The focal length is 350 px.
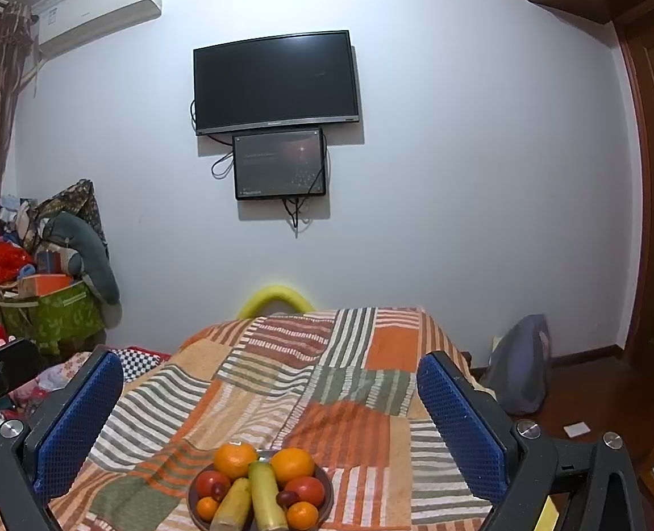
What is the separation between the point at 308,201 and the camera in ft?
4.982

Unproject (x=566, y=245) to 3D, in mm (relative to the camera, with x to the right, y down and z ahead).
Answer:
(1262, -91, 1517)

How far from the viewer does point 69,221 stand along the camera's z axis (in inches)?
54.95

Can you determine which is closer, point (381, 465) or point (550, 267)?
point (381, 465)

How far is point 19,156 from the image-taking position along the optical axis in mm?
1470

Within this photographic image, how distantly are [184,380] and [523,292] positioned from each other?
1.585 meters

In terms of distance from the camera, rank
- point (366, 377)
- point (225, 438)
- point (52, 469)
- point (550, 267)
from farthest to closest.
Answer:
point (550, 267) → point (366, 377) → point (225, 438) → point (52, 469)

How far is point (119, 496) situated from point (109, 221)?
158.1 cm

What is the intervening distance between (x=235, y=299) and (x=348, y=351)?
96.1 cm

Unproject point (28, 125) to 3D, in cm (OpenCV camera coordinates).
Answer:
(-177.7, -86.7, 143.4)

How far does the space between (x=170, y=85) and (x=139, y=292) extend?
3.502 feet

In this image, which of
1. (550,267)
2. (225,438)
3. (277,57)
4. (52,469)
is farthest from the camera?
(550,267)

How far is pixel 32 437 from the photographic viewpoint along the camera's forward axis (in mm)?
56

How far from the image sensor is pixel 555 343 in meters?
1.629

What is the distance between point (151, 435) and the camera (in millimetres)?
497

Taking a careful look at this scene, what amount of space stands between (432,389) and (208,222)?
1.571 m

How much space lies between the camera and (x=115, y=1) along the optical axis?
1181mm

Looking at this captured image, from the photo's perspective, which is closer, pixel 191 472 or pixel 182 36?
pixel 191 472

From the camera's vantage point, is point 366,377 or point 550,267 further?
point 550,267

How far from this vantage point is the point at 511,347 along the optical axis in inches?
55.69

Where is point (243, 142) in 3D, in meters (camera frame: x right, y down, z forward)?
(-0.343, -0.522, 1.396)

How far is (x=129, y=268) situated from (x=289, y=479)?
155.9cm

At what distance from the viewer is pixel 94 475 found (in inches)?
14.95
